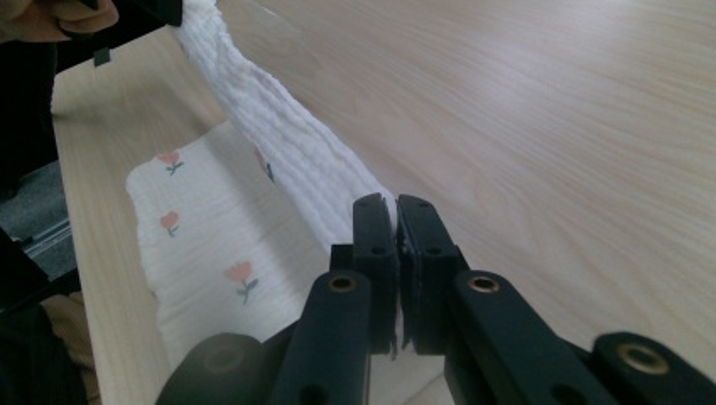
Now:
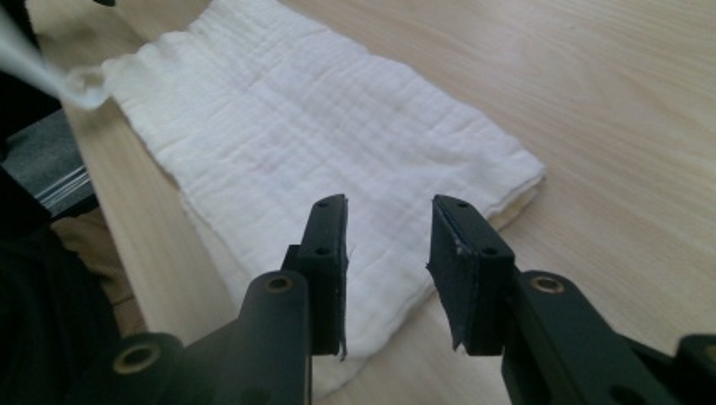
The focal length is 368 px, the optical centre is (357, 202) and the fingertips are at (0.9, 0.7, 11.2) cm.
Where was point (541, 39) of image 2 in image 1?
[493, 180]
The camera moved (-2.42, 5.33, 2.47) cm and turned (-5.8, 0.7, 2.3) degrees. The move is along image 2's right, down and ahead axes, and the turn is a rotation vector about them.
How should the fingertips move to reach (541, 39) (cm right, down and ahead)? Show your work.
In image 1: (493, 180)
Lens distortion: small
Without the rotation = (493, 180) rotated by (5.8, -0.7, -2.3) degrees = (488, 137)
Parallax in y = 137 - 39 = 98 px
Pixels from centre = 137 - 202 = -65 px
Depth = (focal length · move down - pixels from centre · move ahead) / parallax = (368 · 5.33 - (-65) · 2.47) / 98 = (1961.44 - (-160.55)) / 98 = 2121.99 / 98 = 21.7 cm
Right of the camera = (x - centre x) · depth / focal length = (541 - 357) · 21.7 / 368 = 10.8 cm
Down from the camera = (y - centre y) · depth / focal length = (39 - 202) · 21.7 / 368 = -9.6 cm
From the fingertips = (right, down, depth) - fingertips = (10.8, -9.6, 21.7) - (0.9, 0.7, 11.2) = (9.9, -10.3, 10.5) cm
Would the fingertips close on that exact spot? no
